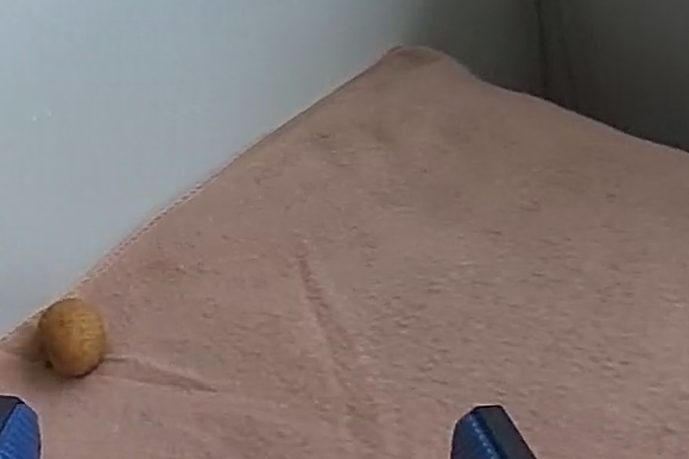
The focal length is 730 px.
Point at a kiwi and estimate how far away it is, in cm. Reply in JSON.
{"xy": [71, 335], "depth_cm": 27.7}
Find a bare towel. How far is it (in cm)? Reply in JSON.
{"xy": [413, 426], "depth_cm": 22.3}
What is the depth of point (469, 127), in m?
0.321
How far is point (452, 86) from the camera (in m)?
0.345
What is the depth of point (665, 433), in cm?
18.8
